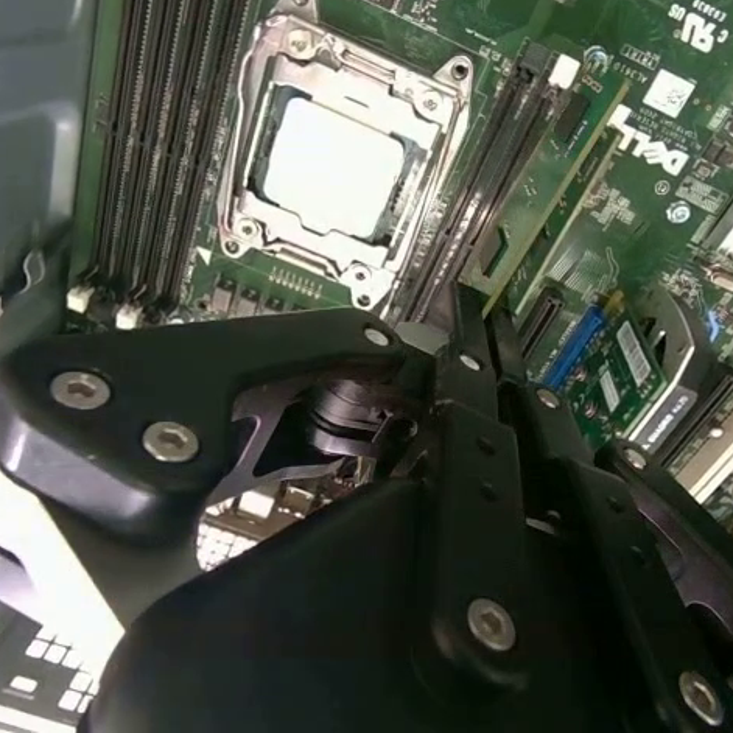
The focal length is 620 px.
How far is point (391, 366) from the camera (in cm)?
12.3
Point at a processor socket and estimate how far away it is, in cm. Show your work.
Pixel: (344, 142)
Endpoints: (300, 267), (369, 50)
Apparent size = √((369 - 300)² + (267 - 50)²) = 228 px
True size ≈ 8.3 cm
Distance from the camera = focal length · true size / apparent size = 620 · 8.3 / 228 = 22.6 cm
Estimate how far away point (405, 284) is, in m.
0.246
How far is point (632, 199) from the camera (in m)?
0.223
